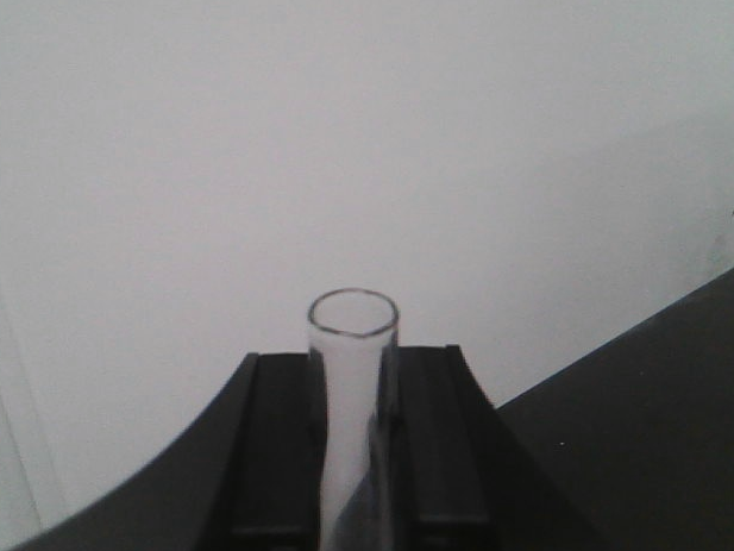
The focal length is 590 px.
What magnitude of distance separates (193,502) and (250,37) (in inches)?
29.42

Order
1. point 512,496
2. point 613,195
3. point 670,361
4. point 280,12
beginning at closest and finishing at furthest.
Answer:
point 512,496, point 280,12, point 670,361, point 613,195

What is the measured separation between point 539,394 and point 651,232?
514 mm

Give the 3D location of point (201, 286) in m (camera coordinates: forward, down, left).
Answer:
(0.707, 0.013, 0.199)

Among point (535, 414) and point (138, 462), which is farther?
point (535, 414)

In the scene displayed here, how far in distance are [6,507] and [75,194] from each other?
0.322 m

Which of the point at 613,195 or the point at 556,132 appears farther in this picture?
the point at 613,195

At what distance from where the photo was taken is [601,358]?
113.2cm

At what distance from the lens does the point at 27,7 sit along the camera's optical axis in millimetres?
587

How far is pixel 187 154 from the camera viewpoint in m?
0.691

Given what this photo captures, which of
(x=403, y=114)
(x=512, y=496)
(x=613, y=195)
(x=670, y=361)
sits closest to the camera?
(x=512, y=496)

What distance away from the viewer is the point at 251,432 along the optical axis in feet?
0.307

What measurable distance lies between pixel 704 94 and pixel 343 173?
1.099 metres

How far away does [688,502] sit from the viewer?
0.703m

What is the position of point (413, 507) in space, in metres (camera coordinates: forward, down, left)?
(0.078, 0.030, -0.006)

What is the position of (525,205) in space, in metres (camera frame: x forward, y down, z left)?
(1.051, -0.125, -0.281)

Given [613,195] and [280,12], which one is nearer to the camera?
[280,12]

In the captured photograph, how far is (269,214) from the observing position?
0.756 metres

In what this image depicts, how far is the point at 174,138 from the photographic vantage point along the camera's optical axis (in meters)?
0.681

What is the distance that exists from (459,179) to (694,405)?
48.4 centimetres

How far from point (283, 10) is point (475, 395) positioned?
76.2 cm

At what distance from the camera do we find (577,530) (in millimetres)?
73

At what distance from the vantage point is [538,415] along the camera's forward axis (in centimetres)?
95.5
